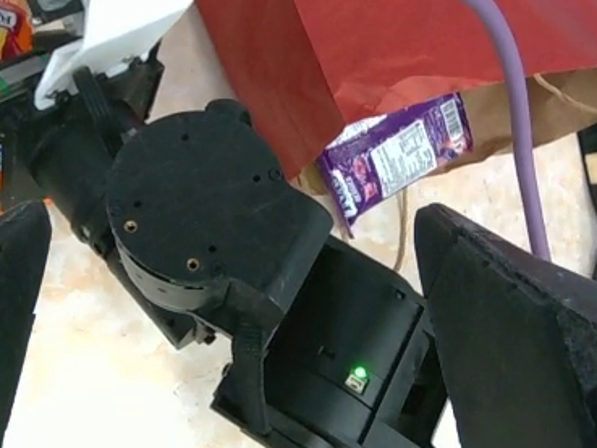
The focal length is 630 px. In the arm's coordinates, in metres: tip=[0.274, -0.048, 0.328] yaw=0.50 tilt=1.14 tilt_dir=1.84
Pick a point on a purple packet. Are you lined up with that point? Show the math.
Purple packet: pixel (379, 154)
Spot straight below the gripper: (171, 230)
Error right in the picture ≈ 0.271 m
Error up in the picture ≈ 0.087 m
Picture right, in the arm's axes = (cos(yaw), sin(yaw)) = (cos(0.50), sin(0.50)) = (0.878, 0.479)
Picture up, in the arm's axes = (-sin(yaw), cos(yaw)) = (-0.479, 0.878)
Move = error right · picture right + error up · picture up = 0.271 · (0.878, 0.479) + 0.087 · (-0.479, 0.878) = (0.196, 0.206) m
Target = tip + move = (0.274, -0.048) + (0.196, 0.206) = (0.470, 0.158) m
Length of the move = √(0.196² + 0.206²) = 0.284 m
Lined up (within 0.02 m)? 0.284 ≥ 0.02, so no
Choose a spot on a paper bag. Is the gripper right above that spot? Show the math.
Paper bag: pixel (326, 49)
Spot straight below the gripper: (171, 230)
Error right in the picture ≈ 0.127 m
Error up in the picture ≈ 0.111 m
Picture right, in the arm's axes = (cos(yaw), sin(yaw)) = (cos(0.50), sin(0.50)) = (0.878, 0.479)
Picture up, in the arm's axes = (-sin(yaw), cos(yaw)) = (-0.479, 0.878)
Move = error right · picture right + error up · picture up = 0.127 · (0.878, 0.479) + 0.111 · (-0.479, 0.878) = (0.058, 0.158) m
Target = tip + move = (0.274, -0.048) + (0.058, 0.158) = (0.332, 0.110) m
Length of the move = √(0.058² + 0.158²) = 0.168 m
Lined up (within 0.02 m)? 0.168 ≥ 0.02, so no
